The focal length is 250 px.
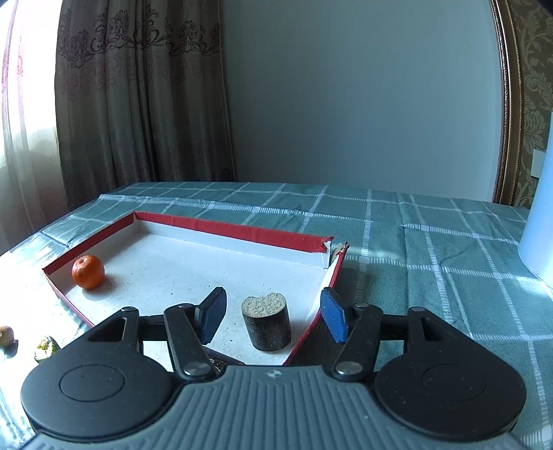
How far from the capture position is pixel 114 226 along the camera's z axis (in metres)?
0.340

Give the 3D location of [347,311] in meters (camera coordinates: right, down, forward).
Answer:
(0.029, 0.032, 0.095)

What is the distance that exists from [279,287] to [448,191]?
2.864 ft

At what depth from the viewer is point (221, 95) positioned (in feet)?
3.834

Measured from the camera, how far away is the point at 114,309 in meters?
0.224

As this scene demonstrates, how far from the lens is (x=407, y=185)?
0.895 metres

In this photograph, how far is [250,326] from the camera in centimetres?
17.9

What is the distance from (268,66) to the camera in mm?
1006

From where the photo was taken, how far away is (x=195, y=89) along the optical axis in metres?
1.044

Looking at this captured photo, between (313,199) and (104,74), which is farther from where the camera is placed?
(104,74)

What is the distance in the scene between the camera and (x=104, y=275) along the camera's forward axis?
27.5 centimetres

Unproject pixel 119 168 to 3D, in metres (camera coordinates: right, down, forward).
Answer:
(-0.577, -0.235, 0.833)

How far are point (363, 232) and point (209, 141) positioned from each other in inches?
42.17

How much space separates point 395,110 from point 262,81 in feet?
2.009

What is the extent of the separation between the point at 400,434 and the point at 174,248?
0.335 metres

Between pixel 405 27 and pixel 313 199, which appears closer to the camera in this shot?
pixel 313 199

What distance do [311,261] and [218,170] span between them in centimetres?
113.4

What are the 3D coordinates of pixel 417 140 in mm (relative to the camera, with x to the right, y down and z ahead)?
(528, -328, 801)

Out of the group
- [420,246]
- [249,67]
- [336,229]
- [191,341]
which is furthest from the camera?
[249,67]

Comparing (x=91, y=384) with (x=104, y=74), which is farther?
(x=104, y=74)

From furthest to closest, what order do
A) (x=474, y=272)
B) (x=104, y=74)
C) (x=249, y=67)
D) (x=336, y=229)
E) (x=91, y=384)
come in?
(x=249, y=67) > (x=104, y=74) > (x=336, y=229) > (x=474, y=272) > (x=91, y=384)

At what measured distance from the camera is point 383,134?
86.9 centimetres

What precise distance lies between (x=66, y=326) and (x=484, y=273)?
47.6 centimetres
